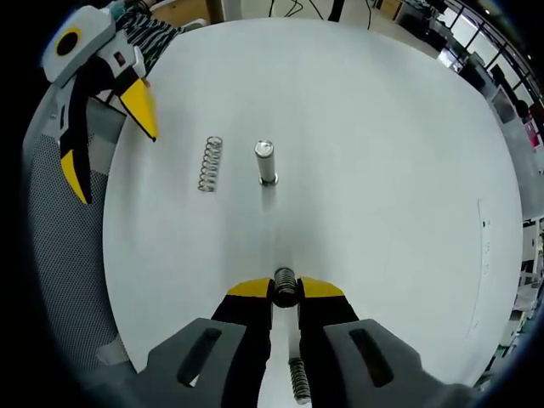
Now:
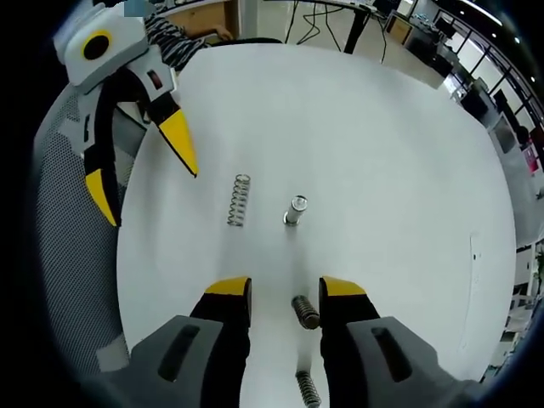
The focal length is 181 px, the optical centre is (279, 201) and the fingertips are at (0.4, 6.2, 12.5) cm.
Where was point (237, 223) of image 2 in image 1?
[209, 188]
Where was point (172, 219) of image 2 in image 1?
[148, 196]
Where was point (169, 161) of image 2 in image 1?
[145, 141]
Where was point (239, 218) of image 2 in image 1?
[211, 183]
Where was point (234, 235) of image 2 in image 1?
[206, 201]
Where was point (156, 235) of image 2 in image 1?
[134, 215]
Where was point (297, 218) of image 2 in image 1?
[274, 176]
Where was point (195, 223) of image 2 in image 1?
[168, 195]
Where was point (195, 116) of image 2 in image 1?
[170, 95]
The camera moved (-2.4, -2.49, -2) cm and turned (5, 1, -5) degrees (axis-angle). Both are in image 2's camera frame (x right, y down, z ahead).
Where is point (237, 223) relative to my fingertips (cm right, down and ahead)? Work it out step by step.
In image 1: (209, 188)
Lens distortion: too large to triangulate
Depth by eye ≈ 17.7 cm
Right of the camera = (x − centre x) × depth / focal length = (237 − 279) × 17.7 / 181 = -4.1 cm
Down from the camera = (y − centre y) × depth / focal length = (223 − 201) × 17.7 / 181 = 2.2 cm
Offset = (right, down, depth) − fingertips = (-4.1, 2.2, 17.7) − (0.4, 6.2, 12.5) = (-4.5, -4.0, 5.2) cm
Is that point where the fingertips would close? no
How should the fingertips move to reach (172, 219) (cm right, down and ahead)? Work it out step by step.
In image 1: (148, 196)
Lens distortion: too large to triangulate
Depth by eye ≈ 17.5 cm
Right of the camera ≈ -11.7 cm
Down from the camera ≈ 2.0 cm
Offset = (right, down, depth) − fingertips = (-11.7, 2.0, 17.5) − (0.4, 6.2, 12.5) = (-12.1, -4.2, 5.0) cm
Is that point where the fingertips would close? no
